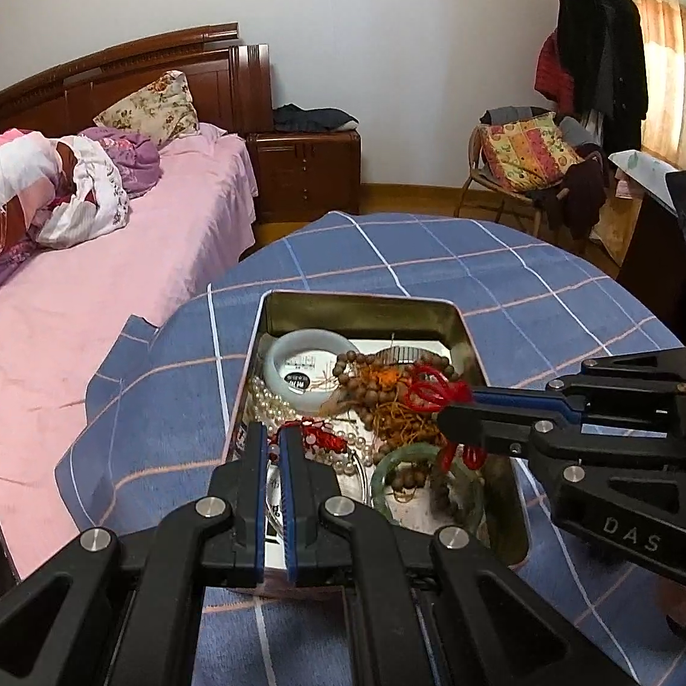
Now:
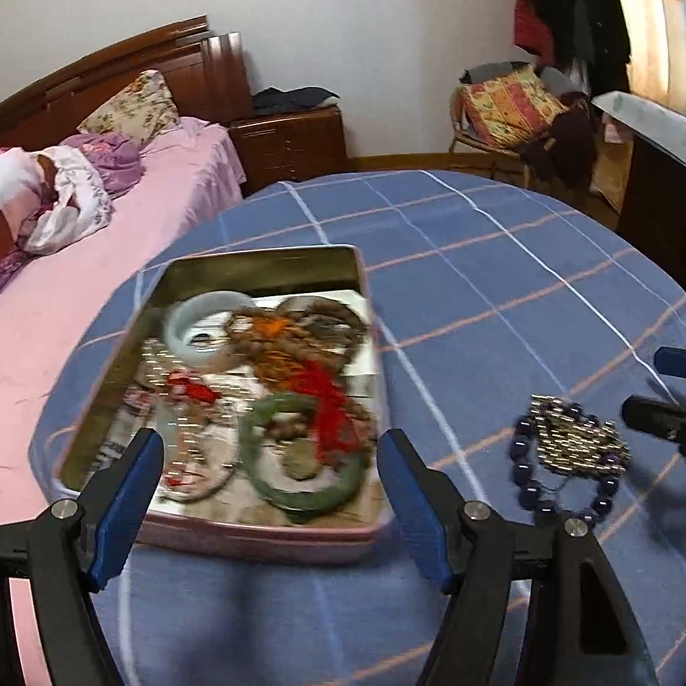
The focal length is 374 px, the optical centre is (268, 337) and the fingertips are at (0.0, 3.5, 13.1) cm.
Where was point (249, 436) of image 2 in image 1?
[379, 487]
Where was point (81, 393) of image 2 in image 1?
[163, 427]
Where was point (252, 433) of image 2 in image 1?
[381, 484]
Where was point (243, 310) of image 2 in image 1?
[353, 355]
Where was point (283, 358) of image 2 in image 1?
[402, 410]
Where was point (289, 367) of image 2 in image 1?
[409, 419]
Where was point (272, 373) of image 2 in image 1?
[388, 423]
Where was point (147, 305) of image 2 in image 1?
[255, 340]
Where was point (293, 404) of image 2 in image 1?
[415, 457]
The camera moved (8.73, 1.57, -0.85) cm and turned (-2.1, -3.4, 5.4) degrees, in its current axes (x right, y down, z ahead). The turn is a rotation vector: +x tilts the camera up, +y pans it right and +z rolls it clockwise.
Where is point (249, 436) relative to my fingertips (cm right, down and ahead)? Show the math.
In image 1: (379, 487)
Lens distortion: too large to triangulate
Estimated depth ≈ 18.8 cm
Right of the camera = (x - centre x) * depth / focal length = (249 - 268) * 18.8 / 374 = -1.0 cm
Down from the camera = (y - centre y) * depth / focal length = (436 - 337) * 18.8 / 374 = 5.0 cm
From the fingertips = (right, down, depth) - fingertips = (-1.0, 5.0, 18.8) - (0.0, 3.5, 13.1) = (-1.0, 1.5, 5.7) cm
Between the fingers? no
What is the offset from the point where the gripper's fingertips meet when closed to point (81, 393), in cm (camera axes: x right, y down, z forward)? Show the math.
In image 1: (163, 427)
Lens distortion: too large to triangulate
Estimated depth ≈ 24.7 cm
Right of the camera ≈ -13.7 cm
Down from the camera ≈ 4.1 cm
From the fingertips = (right, down, depth) - fingertips = (-13.7, 4.1, 24.7) - (0.0, 3.5, 13.1) = (-13.7, 0.6, 11.6) cm
Between the fingers? no
